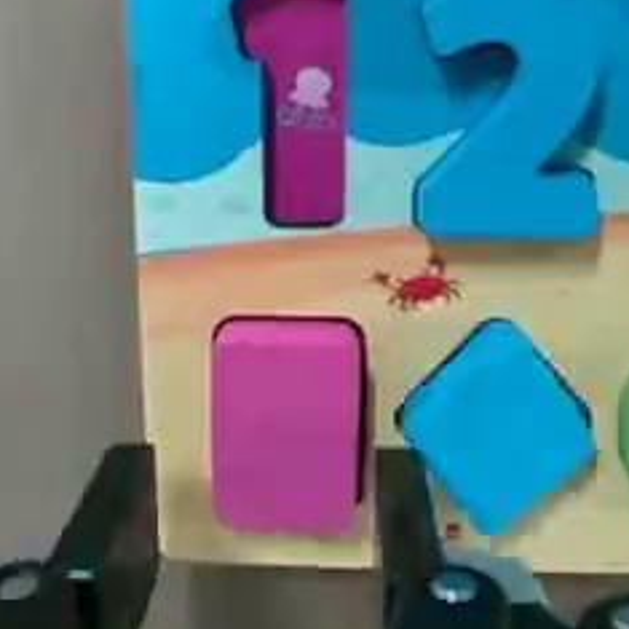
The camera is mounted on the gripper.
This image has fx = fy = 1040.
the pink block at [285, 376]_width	2 centimeters
